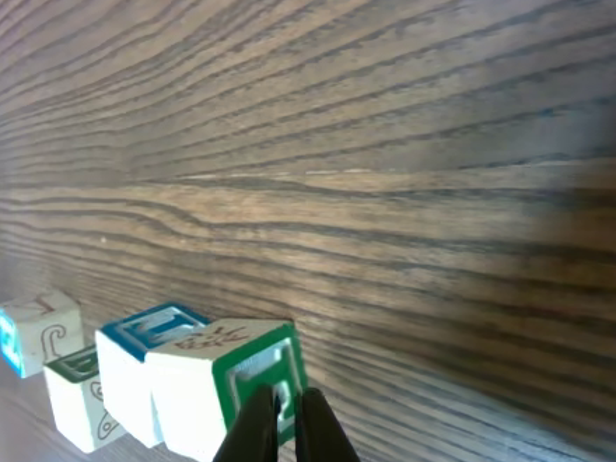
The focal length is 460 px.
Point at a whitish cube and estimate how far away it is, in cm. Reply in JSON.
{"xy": [210, 368], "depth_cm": 10.4}
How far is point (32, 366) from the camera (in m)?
0.215
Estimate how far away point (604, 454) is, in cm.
8.1
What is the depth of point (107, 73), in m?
0.165
